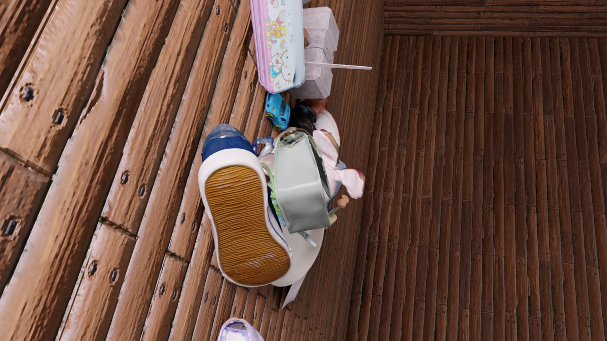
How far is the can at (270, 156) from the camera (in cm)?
79.5
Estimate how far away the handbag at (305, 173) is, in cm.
60.2
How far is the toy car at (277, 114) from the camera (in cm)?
79.6
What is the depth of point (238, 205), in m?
0.554
